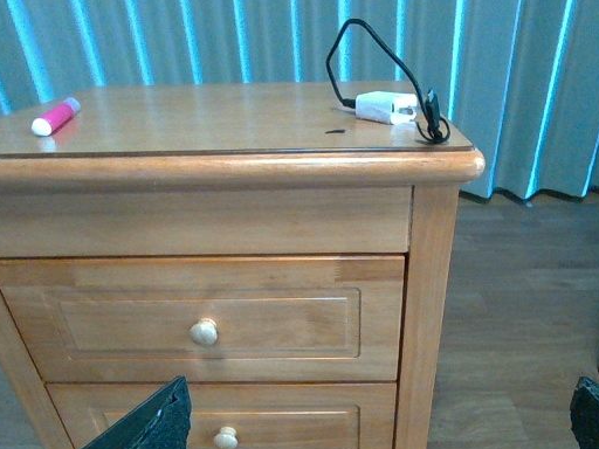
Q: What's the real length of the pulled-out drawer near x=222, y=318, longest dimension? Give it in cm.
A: 36.9 centimeters
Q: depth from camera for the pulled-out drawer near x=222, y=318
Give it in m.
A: 0.439 meters
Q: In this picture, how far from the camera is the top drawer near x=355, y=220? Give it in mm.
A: 385 millimeters
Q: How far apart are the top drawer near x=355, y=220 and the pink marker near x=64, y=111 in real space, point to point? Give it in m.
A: 0.327 meters
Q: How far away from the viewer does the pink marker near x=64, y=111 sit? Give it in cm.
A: 46.9 centimeters
